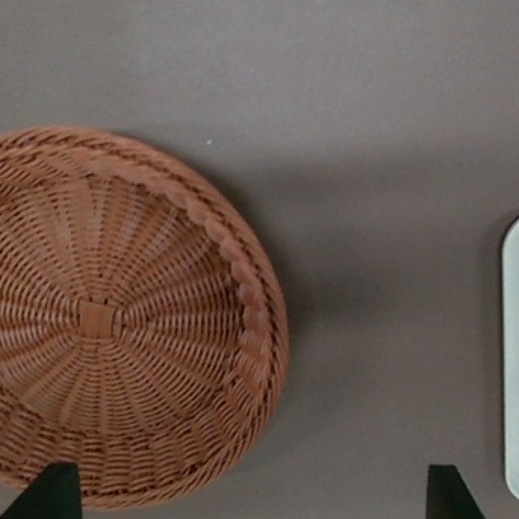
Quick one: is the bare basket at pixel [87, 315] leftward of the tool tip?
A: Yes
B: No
A
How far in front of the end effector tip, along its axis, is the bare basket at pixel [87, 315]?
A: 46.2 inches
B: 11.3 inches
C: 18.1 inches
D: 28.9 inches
B
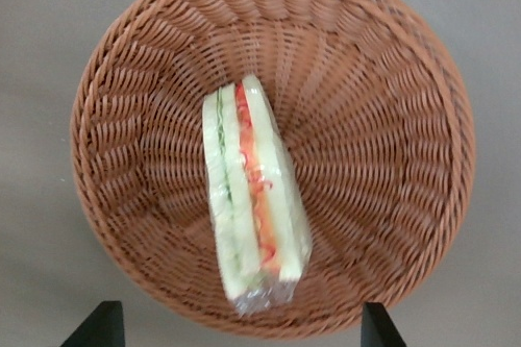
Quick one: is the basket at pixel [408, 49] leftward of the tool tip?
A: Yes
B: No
B
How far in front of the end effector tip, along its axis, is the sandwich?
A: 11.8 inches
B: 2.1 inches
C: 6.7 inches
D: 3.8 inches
D
